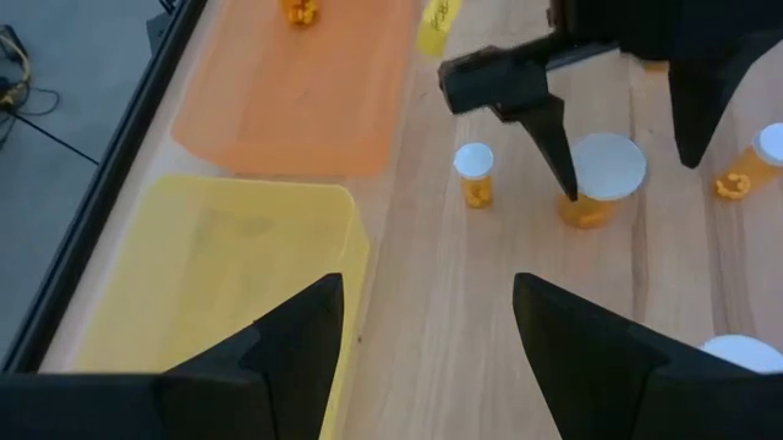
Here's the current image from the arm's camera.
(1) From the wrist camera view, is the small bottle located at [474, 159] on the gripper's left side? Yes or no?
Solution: no
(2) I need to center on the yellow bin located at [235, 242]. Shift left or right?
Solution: Looks like left.
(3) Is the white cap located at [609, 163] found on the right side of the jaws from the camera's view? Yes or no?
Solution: yes
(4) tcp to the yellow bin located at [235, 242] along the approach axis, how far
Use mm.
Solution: Something like 236 mm.
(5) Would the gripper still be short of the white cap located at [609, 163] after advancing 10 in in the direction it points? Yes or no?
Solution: no
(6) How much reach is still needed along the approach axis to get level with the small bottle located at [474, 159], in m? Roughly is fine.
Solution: Roughly 0.17 m.
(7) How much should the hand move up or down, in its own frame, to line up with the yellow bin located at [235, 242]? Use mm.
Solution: You'd move 84 mm down.
